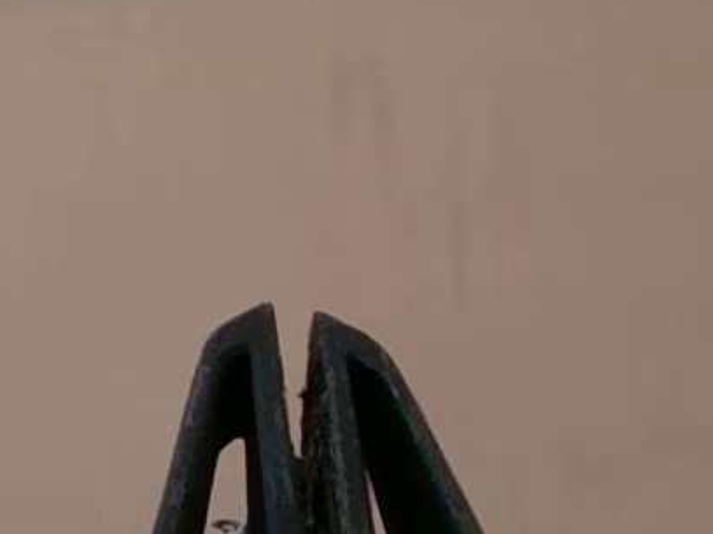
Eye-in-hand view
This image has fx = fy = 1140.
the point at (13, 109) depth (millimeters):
242
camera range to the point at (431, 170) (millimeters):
250
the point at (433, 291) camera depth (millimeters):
239
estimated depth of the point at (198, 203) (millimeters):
239
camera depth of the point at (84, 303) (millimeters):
227
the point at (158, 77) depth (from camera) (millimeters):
249
